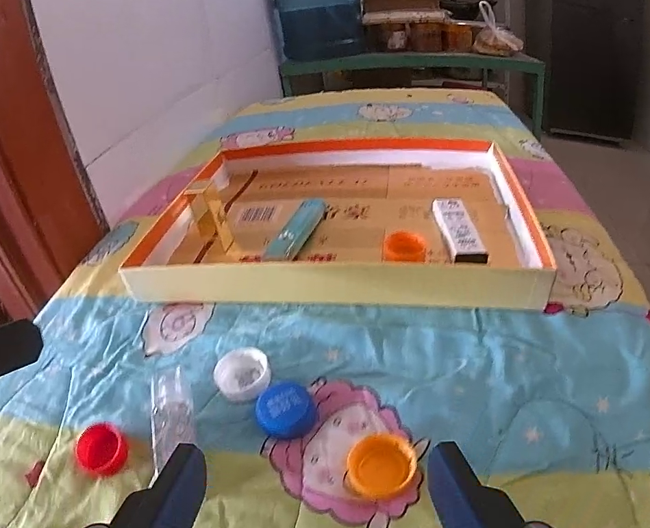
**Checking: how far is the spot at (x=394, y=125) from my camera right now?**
58 centimetres

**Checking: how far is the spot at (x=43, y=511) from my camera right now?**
16 centimetres

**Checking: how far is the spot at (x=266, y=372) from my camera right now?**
22 centimetres

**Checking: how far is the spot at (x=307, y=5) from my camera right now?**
114 centimetres

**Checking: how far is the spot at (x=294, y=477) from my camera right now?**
18 centimetres

